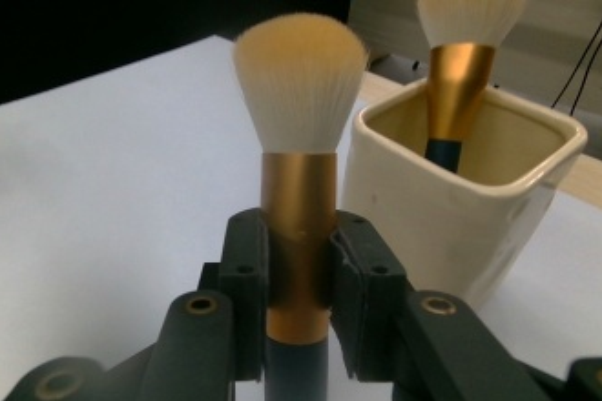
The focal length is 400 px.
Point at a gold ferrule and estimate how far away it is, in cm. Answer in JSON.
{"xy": [300, 174], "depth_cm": 8.5}
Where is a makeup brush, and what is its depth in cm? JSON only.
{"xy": [466, 24], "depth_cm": 18.2}
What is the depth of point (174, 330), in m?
0.061
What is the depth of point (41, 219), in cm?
30.7
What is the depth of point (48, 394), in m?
0.054
